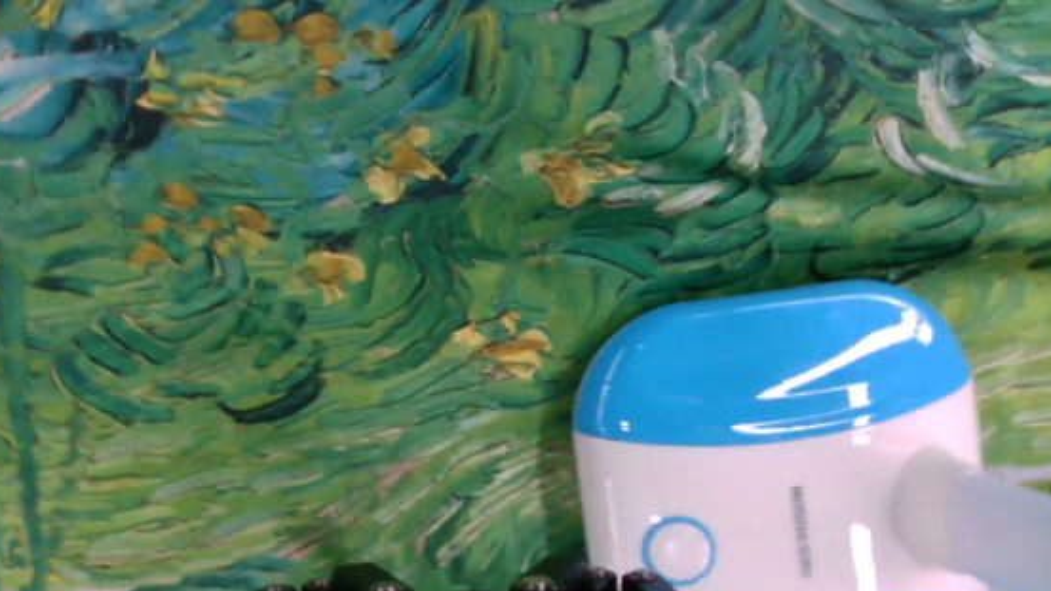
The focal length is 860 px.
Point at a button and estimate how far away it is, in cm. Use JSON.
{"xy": [677, 544], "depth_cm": 31.7}
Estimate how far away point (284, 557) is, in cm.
32.7
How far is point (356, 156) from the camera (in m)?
0.318
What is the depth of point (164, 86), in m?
0.306
